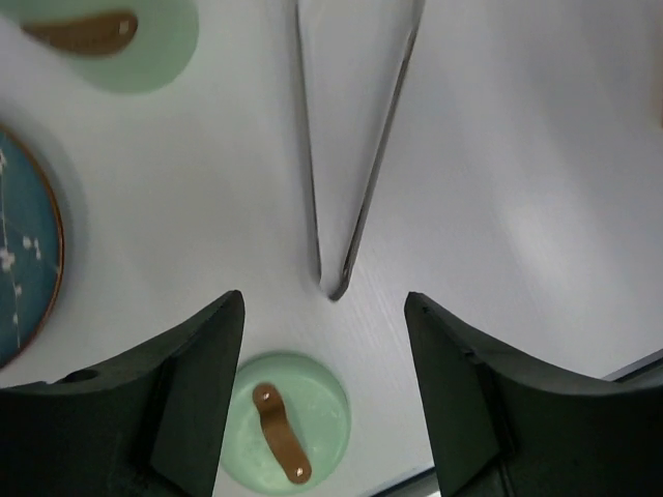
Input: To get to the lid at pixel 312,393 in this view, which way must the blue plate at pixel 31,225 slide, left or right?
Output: right
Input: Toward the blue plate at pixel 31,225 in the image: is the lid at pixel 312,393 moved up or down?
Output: up
